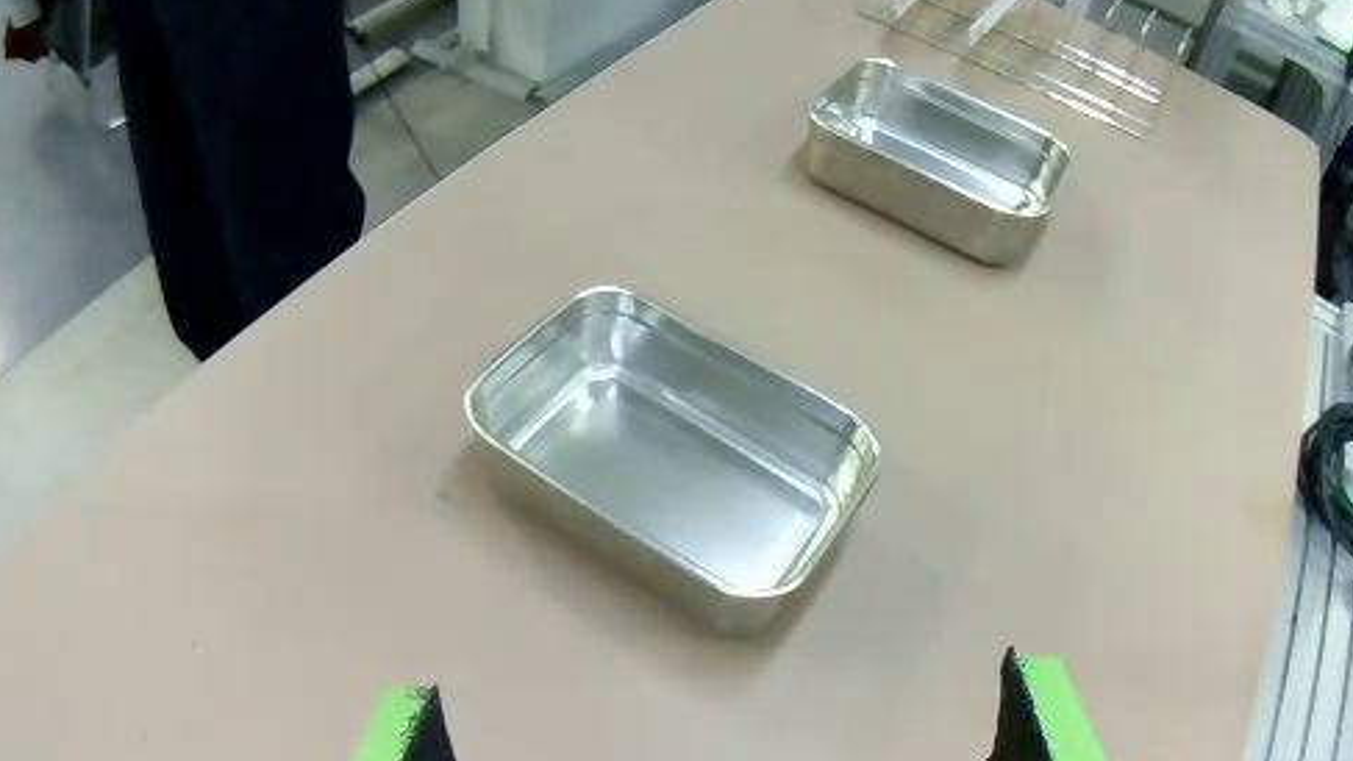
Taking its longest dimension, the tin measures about 19.0 cm.
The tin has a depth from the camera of 53.6 cm.
